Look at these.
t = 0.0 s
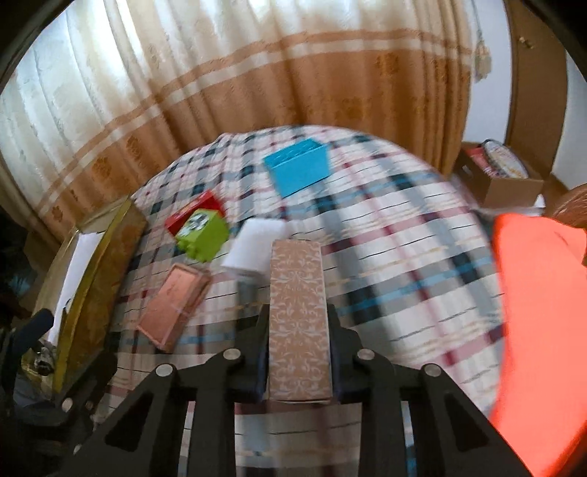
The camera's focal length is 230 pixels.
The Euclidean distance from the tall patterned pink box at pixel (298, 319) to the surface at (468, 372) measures 4.2 in.
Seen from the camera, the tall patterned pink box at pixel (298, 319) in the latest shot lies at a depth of 3.5 in.
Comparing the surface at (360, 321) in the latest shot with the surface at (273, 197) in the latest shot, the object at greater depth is the surface at (273, 197) in the latest shot.
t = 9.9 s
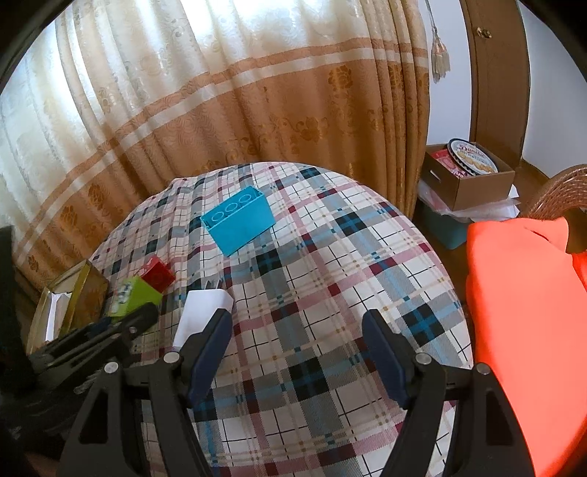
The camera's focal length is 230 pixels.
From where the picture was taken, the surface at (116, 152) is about 15.9 in away.
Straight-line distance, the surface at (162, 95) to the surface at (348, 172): 24.4 in.
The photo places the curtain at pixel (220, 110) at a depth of 15.8 in.
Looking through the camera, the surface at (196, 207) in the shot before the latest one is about 8.4 in away.
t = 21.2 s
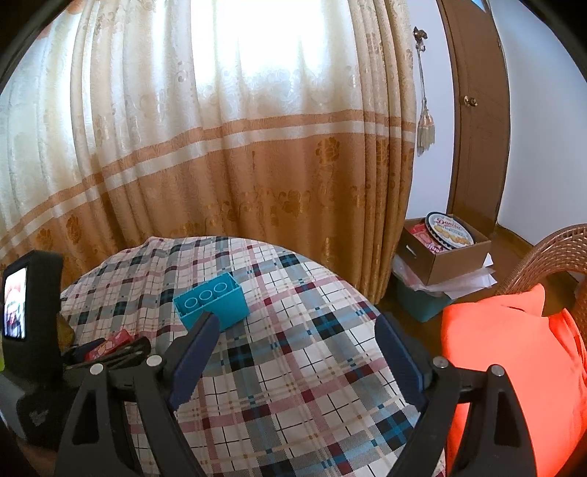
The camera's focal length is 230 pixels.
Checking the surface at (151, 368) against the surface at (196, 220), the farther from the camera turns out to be the surface at (196, 220).
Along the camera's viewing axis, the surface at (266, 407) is 5.3 in out.
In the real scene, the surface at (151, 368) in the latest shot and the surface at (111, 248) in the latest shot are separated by 23.5 in, point to point.
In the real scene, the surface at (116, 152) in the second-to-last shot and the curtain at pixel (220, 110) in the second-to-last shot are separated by 12.2 in, point to point.
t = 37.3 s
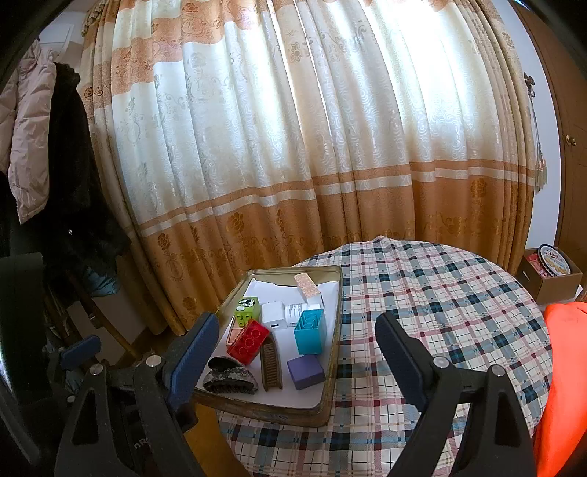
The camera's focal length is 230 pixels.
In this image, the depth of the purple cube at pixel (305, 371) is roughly 9.6 in.
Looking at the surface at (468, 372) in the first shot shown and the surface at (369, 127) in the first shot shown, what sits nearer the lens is the surface at (468, 372) in the first shot shown.
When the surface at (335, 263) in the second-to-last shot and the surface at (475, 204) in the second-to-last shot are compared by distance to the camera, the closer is the surface at (335, 263) in the second-to-last shot.
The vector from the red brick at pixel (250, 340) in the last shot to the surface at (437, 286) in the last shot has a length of 13.7 in.
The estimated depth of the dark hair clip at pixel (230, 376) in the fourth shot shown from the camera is 9.6 in.
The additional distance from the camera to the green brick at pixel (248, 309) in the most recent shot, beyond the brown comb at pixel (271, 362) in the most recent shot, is 2.5 in.
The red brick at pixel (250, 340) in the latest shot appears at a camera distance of 11.7 in.
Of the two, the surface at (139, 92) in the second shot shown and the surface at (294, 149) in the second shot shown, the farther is the surface at (294, 149) in the second shot shown.
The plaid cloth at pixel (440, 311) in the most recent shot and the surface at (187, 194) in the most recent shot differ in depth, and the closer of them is the plaid cloth at pixel (440, 311) in the most recent shot.
